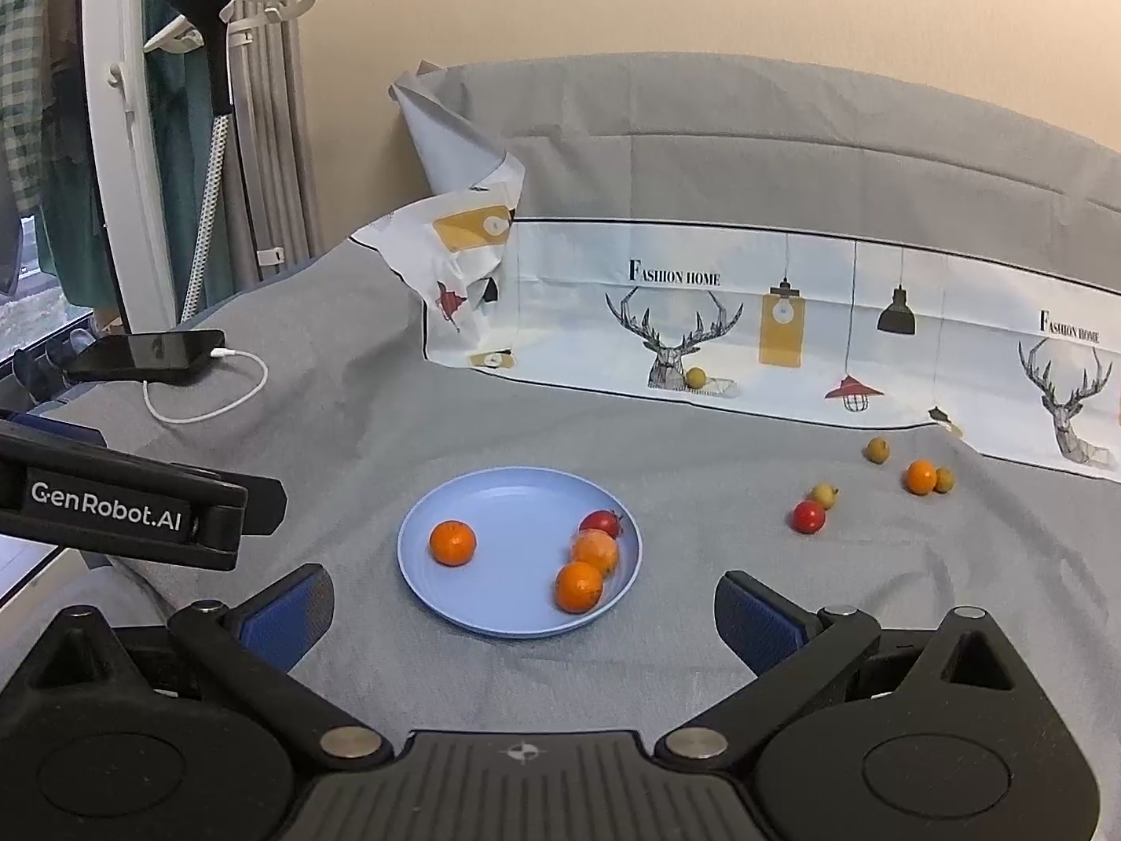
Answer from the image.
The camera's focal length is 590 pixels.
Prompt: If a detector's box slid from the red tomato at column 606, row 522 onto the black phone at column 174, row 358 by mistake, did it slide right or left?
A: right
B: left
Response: B

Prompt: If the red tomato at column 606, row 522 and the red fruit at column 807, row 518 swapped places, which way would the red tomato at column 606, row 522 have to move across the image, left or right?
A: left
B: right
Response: B

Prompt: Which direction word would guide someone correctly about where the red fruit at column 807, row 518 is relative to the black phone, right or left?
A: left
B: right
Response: B

